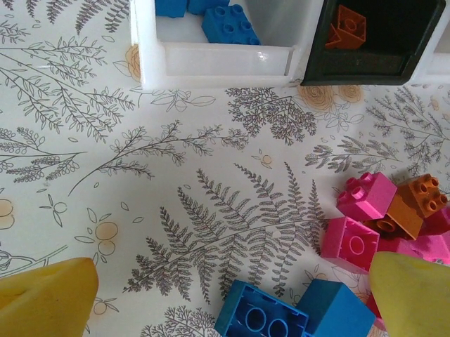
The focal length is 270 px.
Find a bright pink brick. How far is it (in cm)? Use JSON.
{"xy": [366, 198], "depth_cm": 19.9}
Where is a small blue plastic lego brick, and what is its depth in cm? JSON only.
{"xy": [250, 312], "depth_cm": 16.4}
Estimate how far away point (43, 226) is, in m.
0.158
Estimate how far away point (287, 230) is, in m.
0.206
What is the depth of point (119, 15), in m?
0.213
